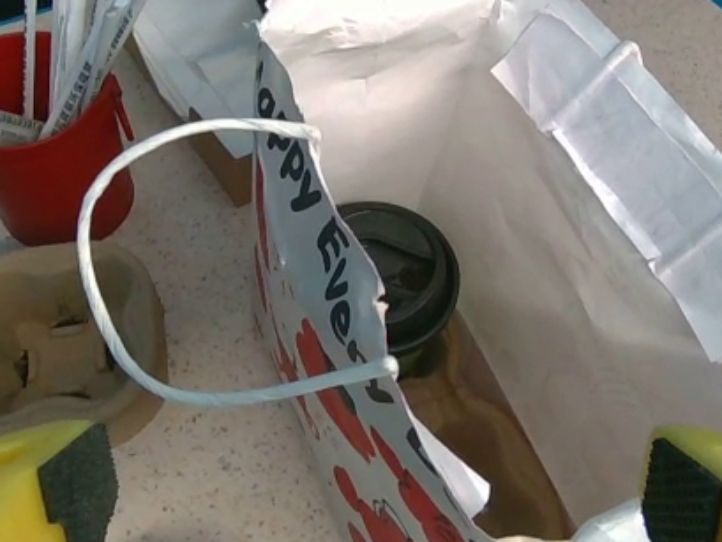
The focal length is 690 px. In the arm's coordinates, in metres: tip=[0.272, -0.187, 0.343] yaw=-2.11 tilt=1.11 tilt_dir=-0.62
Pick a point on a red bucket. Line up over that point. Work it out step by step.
Red bucket: at (36, 180)
Where the gripper would land: below the picture
Gap right in the picture ≈ -0.166 m
Gap up in the picture ≈ 0.220 m
Picture right, in the arm's axes = (cos(yaw), sin(yaw)) = (cos(-2.11), sin(-2.11)) = (-0.513, -0.858)
Picture up, in the arm's axes = (-sin(yaw), cos(yaw)) = (0.858, -0.513)
Move = gap right × picture right + gap up × picture up = -0.166 × (-0.513, -0.858) + 0.220 × (0.858, -0.513) = (0.274, 0.030) m
Target = tip + move = (0.272, -0.187) + (0.274, 0.030) = (0.546, -0.157) m
Distance to move = √(0.274² + 0.030²) = 0.276 m
Already lined up (within 0.02 m)? 0.276 ≥ 0.02, so no
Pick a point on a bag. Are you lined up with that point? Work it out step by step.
Bag: at (639, 295)
Where the gripper would land: below the picture
Gap right in the picture ≈ 0.124 m
Gap up in the picture ≈ 0.104 m
Picture right, in the arm's axes = (cos(yaw), sin(yaw)) = (cos(-2.11), sin(-2.11)) = (-0.513, -0.858)
Picture up, in the arm's axes = (-sin(yaw), cos(yaw)) = (0.858, -0.513)
Move = gap right × picture right + gap up × picture up = 0.124 × (-0.513, -0.858) + 0.104 × (0.858, -0.513) = (0.026, -0.160) m
Target = tip + move = (0.272, -0.187) + (0.026, -0.160) = (0.298, -0.347) m
Distance to move = √(0.026² + (-0.160)²) = 0.162 m
Lined up (within 0.02 m)? 0.162 ≥ 0.02, so no
